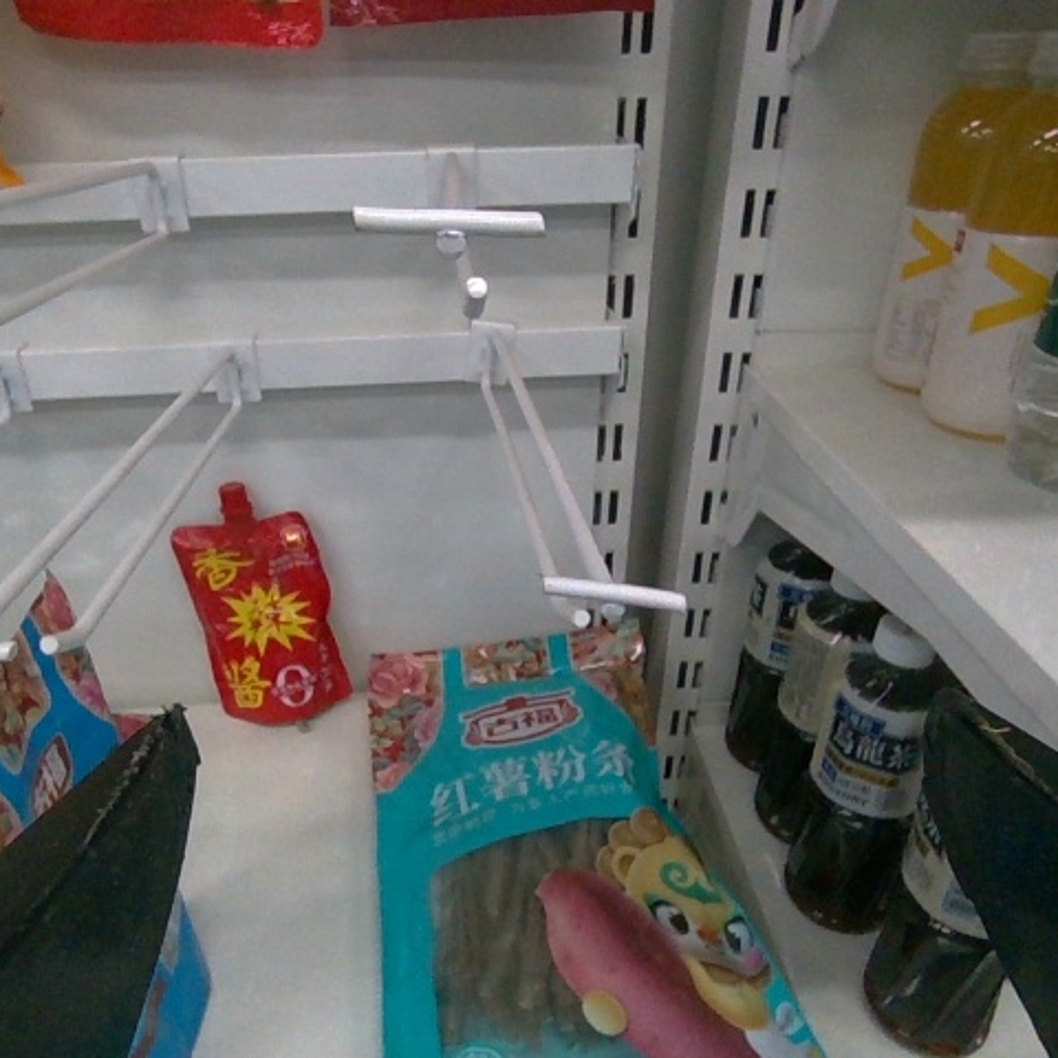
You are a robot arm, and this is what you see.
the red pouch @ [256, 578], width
About 90 millimeters.

